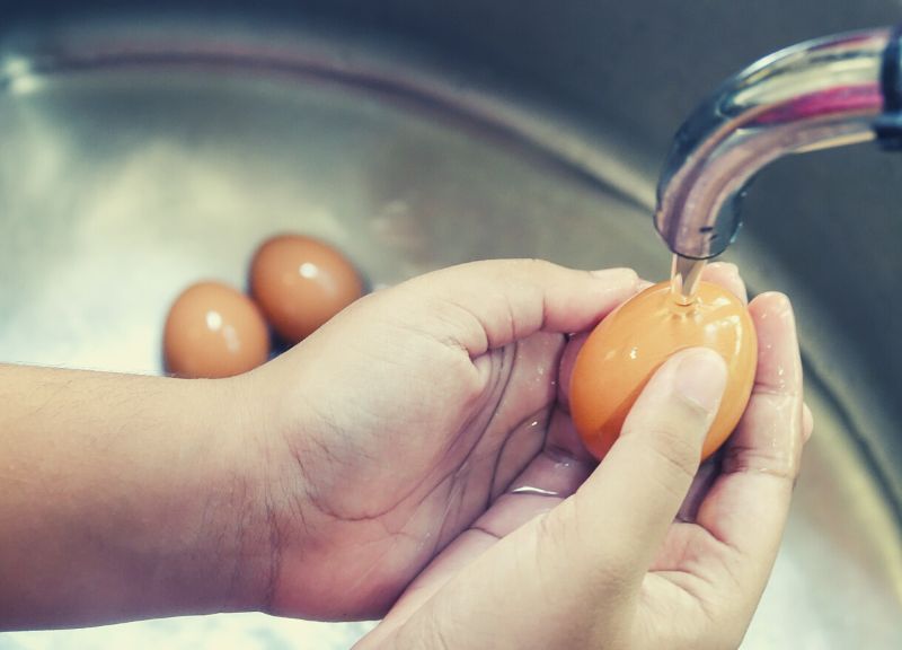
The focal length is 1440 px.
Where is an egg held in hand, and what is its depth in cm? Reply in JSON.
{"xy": [651, 348], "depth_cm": 32.3}
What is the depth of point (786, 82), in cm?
25.2
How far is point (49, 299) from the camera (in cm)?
46.7
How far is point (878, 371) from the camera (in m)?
0.449
